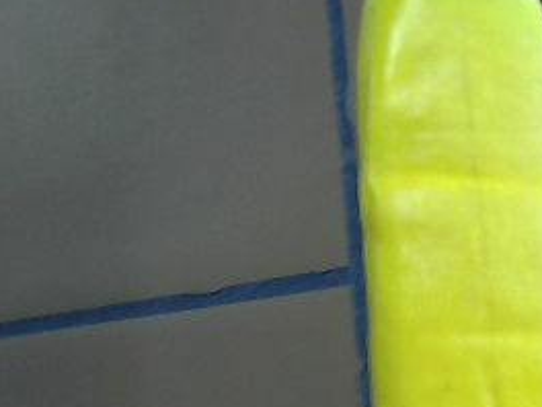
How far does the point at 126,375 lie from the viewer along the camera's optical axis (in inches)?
22.05

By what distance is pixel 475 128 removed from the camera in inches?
5.52

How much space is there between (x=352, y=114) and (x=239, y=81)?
0.081m

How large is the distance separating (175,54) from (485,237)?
1.500 feet

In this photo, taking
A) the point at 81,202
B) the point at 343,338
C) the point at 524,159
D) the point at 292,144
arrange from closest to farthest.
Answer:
the point at 524,159, the point at 343,338, the point at 292,144, the point at 81,202

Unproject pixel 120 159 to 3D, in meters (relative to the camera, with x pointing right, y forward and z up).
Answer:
(-0.089, 0.589, 0.026)

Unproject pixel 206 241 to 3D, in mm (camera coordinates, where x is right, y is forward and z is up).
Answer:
(-35, 540, -21)

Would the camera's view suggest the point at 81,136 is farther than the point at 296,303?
Yes

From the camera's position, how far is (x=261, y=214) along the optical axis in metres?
0.518

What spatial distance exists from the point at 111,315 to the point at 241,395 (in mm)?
107

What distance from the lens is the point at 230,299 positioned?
52.2 centimetres

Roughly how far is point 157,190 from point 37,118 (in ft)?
0.390

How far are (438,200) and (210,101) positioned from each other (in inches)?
16.63

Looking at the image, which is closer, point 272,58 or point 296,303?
point 296,303

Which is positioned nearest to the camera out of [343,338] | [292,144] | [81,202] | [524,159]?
[524,159]

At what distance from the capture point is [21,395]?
0.610 m

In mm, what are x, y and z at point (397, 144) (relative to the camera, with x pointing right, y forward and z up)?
(19, 143, 9)

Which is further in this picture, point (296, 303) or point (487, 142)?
point (296, 303)

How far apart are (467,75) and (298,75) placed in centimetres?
37.8

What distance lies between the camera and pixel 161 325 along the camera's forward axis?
1.805 feet

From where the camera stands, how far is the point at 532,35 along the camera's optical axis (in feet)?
0.479

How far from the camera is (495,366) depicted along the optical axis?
5.13 inches

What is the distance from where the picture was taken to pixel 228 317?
0.522m
